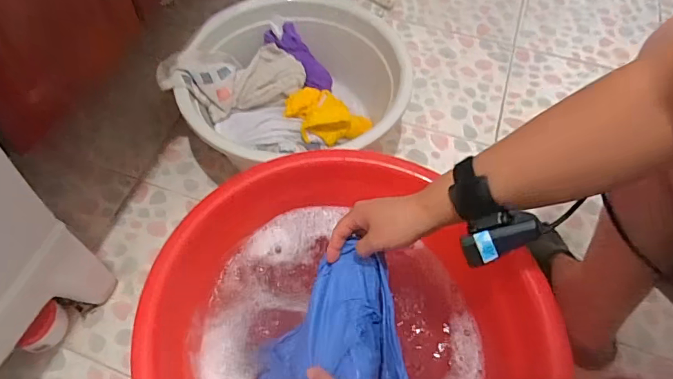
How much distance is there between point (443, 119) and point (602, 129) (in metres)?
0.52

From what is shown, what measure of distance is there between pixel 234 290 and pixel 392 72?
47.4 cm

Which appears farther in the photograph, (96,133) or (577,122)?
(96,133)

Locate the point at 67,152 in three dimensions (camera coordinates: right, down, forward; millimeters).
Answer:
(-498, -68, 764)

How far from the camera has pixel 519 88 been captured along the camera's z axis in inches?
36.53

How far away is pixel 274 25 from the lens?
81.1cm

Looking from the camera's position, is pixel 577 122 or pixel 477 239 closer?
pixel 577 122

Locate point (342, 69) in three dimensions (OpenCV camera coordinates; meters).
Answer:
(0.007, -0.226, 0.837)

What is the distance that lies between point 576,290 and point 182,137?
0.69 metres

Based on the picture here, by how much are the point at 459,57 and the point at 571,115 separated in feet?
2.07

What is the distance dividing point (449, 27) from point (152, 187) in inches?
28.37

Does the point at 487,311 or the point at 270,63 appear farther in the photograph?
the point at 270,63

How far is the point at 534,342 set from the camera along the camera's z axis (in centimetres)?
53.7

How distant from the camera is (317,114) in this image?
0.77 meters

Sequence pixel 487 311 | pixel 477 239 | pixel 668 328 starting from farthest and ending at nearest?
pixel 668 328
pixel 487 311
pixel 477 239

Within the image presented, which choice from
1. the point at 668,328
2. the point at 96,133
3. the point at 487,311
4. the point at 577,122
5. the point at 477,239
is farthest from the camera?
the point at 96,133

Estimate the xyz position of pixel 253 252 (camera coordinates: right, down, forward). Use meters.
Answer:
(-0.120, 0.090, 0.617)

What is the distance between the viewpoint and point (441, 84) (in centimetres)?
92.2

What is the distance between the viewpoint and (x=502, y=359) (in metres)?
0.54

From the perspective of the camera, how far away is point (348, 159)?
623mm

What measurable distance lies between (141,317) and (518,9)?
1.00 metres

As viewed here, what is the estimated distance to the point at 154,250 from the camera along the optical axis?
2.318ft

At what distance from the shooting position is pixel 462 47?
0.98 metres
